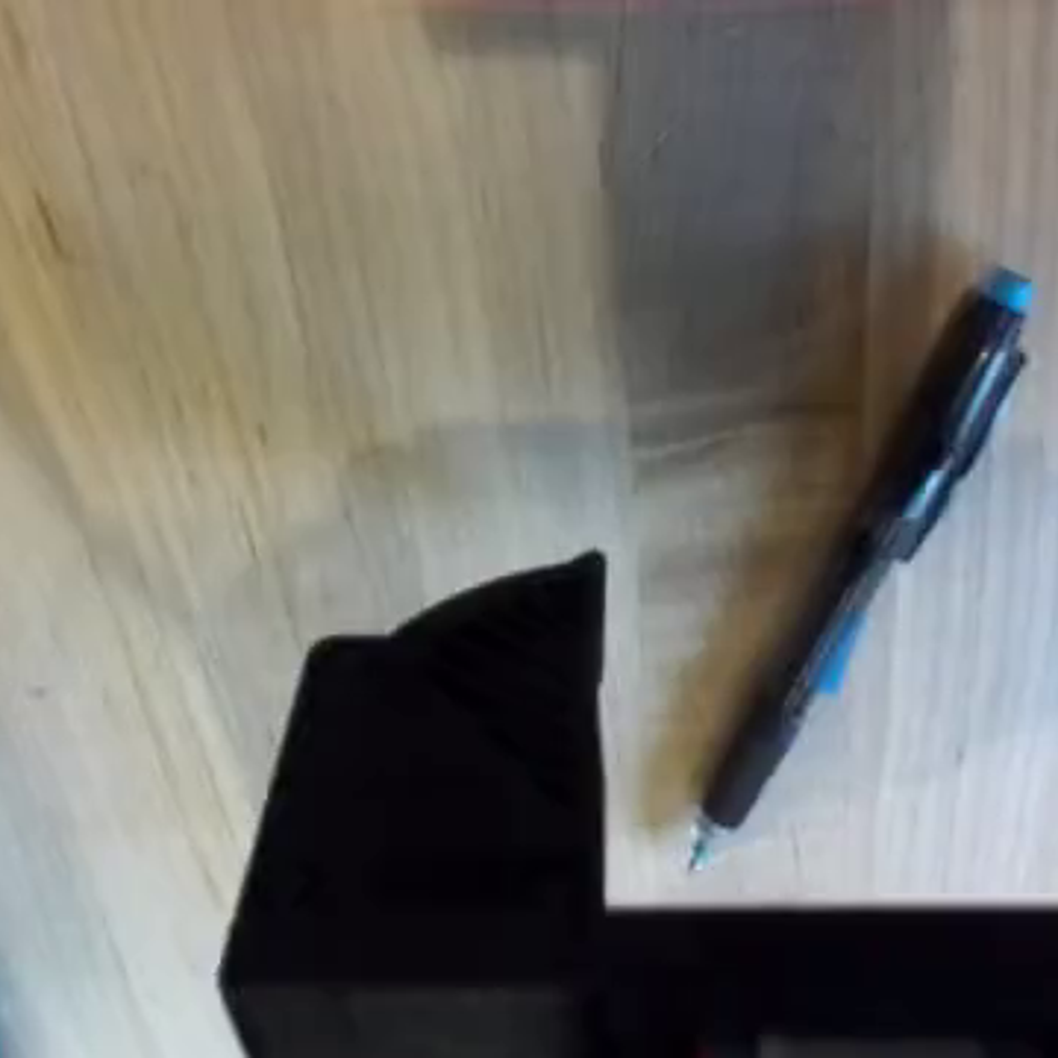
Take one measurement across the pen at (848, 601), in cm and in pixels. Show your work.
Real span ~ 13.6 cm
Opposite edges: (725, 834), (1022, 276)
Apparent span = sqrt((1022 - 725)**2 + (834 - 276)**2) = 632 px
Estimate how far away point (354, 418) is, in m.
0.21
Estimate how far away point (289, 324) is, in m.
0.20
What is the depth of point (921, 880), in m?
0.27
